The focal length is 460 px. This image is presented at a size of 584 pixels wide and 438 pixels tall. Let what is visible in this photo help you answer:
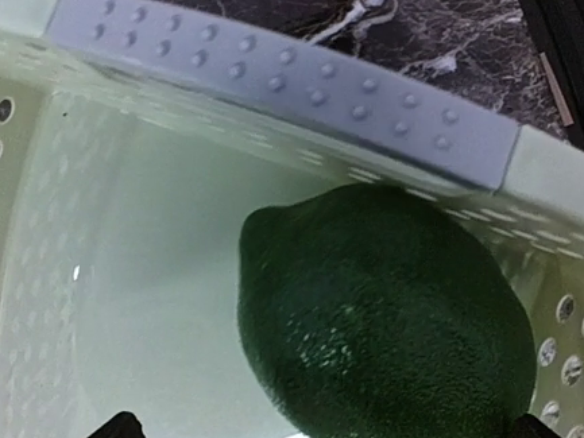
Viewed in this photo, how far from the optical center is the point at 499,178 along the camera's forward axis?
64 millimetres

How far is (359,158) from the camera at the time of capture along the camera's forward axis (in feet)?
0.271

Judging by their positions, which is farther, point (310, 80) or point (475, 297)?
point (475, 297)

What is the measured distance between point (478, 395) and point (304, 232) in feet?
0.177

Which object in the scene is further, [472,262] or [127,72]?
[472,262]

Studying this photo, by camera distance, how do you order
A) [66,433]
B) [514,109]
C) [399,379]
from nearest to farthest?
1. [399,379]
2. [514,109]
3. [66,433]

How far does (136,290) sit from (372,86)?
12.0 centimetres

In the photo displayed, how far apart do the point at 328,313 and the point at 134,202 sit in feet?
0.283

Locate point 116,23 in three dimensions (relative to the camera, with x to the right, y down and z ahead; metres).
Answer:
(-0.029, -0.031, 0.067)

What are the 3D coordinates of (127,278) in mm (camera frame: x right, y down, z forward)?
(-57, 21, 154)

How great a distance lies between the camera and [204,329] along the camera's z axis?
153mm

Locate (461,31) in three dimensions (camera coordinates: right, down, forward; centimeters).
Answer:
(5.7, -6.3, 14.0)

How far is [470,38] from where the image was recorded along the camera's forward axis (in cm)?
14.0

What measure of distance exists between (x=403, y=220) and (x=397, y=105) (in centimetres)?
4.2

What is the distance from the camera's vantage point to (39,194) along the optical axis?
0.508 ft

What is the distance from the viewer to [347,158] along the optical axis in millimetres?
89

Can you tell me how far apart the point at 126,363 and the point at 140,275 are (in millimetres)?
34

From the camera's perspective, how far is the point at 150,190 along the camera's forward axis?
0.151m

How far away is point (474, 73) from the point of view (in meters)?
0.141

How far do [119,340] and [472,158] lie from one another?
5.46 inches

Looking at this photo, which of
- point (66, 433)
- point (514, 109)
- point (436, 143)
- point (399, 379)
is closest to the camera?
point (436, 143)

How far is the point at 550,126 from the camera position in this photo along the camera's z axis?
0.140 metres

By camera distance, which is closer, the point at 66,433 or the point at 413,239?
the point at 413,239
